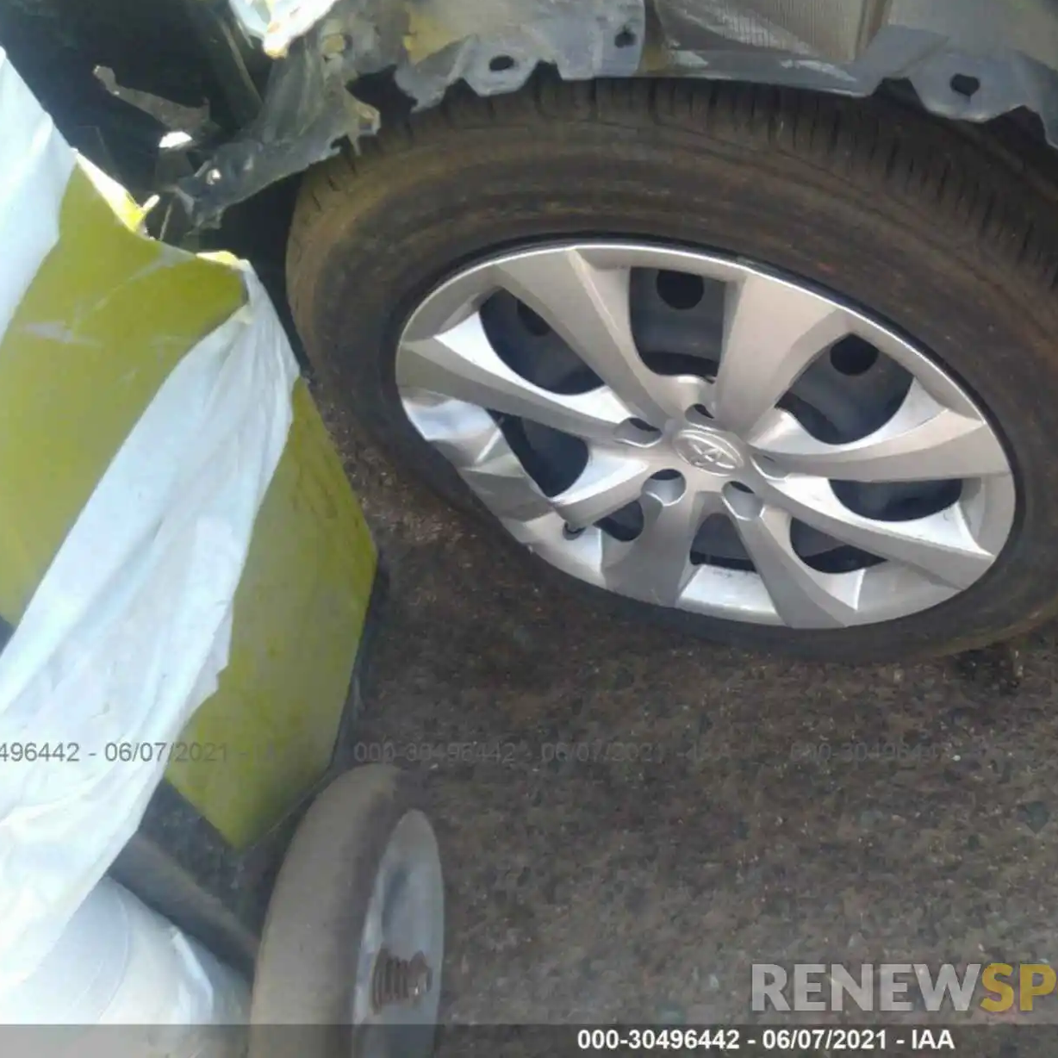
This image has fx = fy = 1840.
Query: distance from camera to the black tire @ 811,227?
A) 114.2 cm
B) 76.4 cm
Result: A)
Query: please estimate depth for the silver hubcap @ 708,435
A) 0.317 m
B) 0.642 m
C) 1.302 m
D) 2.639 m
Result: C)
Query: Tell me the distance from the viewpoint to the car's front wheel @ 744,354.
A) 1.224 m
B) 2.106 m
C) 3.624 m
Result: A)
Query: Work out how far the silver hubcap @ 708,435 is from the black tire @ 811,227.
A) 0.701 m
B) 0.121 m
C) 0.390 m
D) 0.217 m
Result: D)
